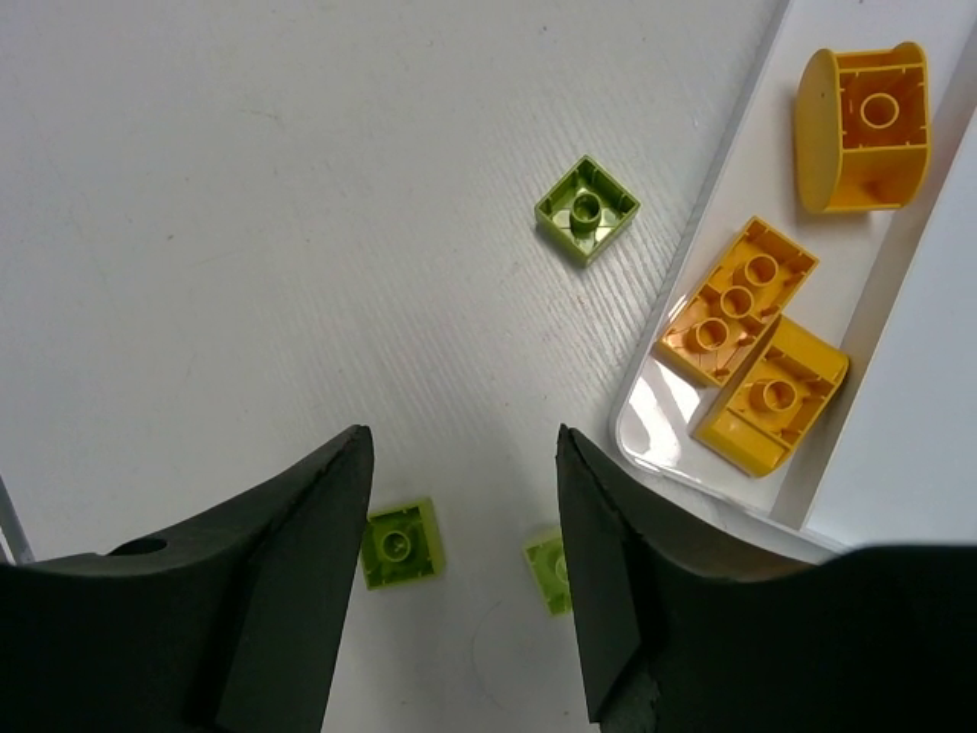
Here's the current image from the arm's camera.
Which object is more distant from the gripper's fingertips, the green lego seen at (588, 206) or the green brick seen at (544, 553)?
the green lego
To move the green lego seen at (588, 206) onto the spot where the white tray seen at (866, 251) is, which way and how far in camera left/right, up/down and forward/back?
right by 0.119 meters; down by 0.019 meters; back by 0.003 meters
